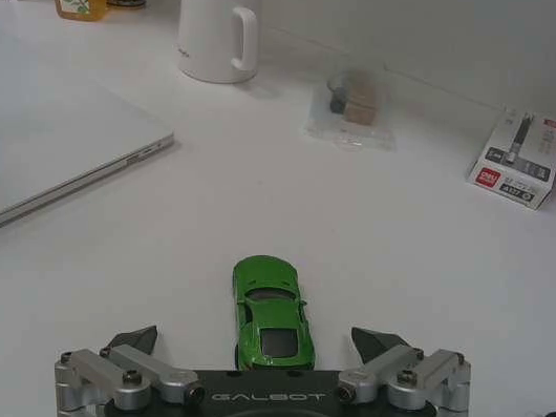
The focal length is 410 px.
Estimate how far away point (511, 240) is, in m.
0.305
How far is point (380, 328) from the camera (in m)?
0.237
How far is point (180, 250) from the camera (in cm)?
26.6
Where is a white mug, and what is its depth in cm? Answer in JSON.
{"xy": [215, 32], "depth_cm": 41.1}
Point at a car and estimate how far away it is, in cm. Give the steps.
Position in the image: (272, 314)
Edge pixels: (235, 314), (304, 311)
Apparent size = √((304 − 235)² + (314 − 311)²) = 69 px
Actual size ≈ 3.6 cm
Distance from the camera = focal length × actual size ÷ apparent size = 410 × 3.6 ÷ 69 = 21.4 cm
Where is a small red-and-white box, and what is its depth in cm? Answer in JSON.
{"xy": [524, 158], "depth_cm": 34.9}
